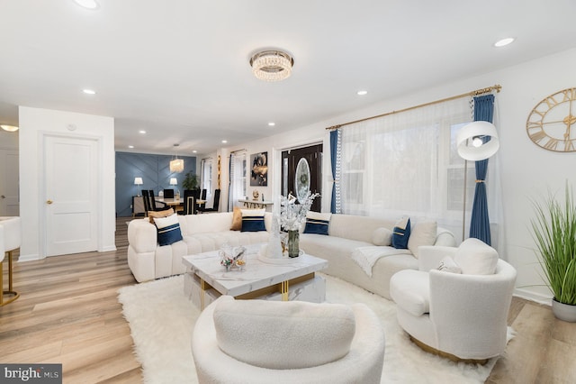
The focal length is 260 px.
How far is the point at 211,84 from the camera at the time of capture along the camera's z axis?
3.34 meters

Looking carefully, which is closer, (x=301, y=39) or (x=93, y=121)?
(x=301, y=39)

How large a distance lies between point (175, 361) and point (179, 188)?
31.4 feet

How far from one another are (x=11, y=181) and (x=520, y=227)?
30.4 feet

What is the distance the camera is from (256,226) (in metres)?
4.53

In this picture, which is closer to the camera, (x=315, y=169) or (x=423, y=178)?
(x=423, y=178)

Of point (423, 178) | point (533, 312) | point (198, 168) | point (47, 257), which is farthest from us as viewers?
point (198, 168)

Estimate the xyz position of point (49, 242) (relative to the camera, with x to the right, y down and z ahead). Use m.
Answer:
(-4.16, 0.89, 4.52)

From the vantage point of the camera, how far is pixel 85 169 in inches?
189

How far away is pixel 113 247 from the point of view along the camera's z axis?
4.97 metres

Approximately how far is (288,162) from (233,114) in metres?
2.03

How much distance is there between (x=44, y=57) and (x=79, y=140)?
2.54m

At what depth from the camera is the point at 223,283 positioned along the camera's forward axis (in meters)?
2.13

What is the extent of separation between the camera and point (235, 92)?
11.9 ft

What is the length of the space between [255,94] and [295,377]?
11.7 ft

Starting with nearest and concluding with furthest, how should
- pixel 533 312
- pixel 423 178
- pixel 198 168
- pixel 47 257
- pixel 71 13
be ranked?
pixel 71 13 < pixel 533 312 < pixel 423 178 < pixel 47 257 < pixel 198 168

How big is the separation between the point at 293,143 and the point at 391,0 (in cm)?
420

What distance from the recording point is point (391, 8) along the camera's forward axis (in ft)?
6.27

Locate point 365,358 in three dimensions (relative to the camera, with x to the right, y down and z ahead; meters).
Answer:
(0.25, 0.54, 0.83)

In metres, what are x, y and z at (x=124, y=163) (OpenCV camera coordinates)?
(-6.02, -1.04, 9.52)

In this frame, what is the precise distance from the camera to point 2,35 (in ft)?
7.44

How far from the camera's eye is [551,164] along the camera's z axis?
2.69 m

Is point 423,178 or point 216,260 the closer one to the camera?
point 216,260
